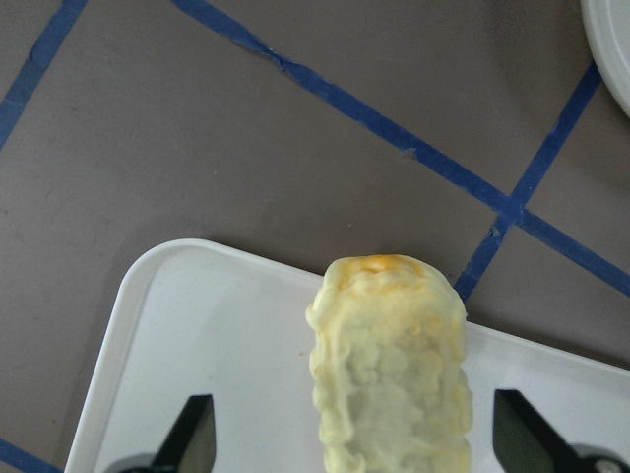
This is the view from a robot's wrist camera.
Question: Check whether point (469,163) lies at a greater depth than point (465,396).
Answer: yes

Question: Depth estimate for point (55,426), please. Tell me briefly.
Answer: 8.9 inches or so.

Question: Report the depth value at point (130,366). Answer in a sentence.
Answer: It's about 8.8 inches away.

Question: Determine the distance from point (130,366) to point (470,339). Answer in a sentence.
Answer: My estimate is 6.6 inches.

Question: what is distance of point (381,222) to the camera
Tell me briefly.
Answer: 9.0 inches, roughly.

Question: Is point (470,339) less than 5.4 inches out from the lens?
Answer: no

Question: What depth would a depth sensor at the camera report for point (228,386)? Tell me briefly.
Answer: Roughly 8.9 inches from the viewpoint.

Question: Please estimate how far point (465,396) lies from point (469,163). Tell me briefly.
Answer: Somewhere around 4.4 inches.

